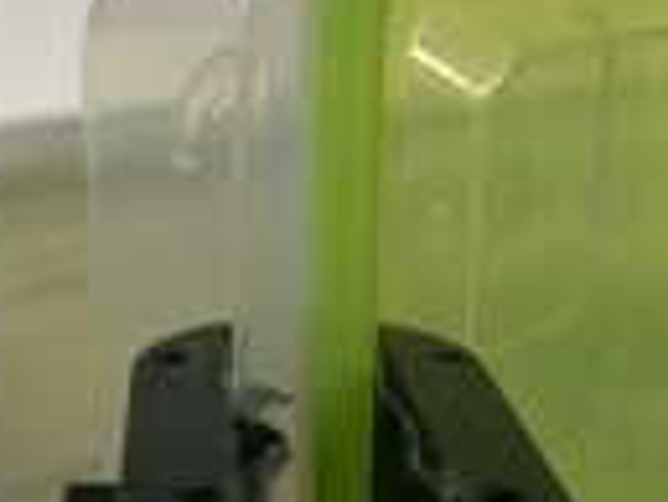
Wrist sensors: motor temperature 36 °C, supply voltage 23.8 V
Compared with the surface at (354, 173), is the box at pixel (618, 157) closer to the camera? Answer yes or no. No.
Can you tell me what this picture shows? It shows a blurry close-up of a clear plastic object on the left and a see-through green one on the right, with two black gripper fingers at the bottom.
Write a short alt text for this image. Close-up of two black gripper jaws around the edges of clear and green see-through plastic.
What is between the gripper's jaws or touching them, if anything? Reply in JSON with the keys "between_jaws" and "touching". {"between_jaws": "the edges of a clear plastic piece and a green plastic piece, side by side", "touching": "unclear"}
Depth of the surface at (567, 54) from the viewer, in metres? 0.171 m.
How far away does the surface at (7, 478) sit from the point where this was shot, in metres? 0.178 m.
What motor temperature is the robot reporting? 36 °C
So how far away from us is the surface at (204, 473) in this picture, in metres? 0.080 m.
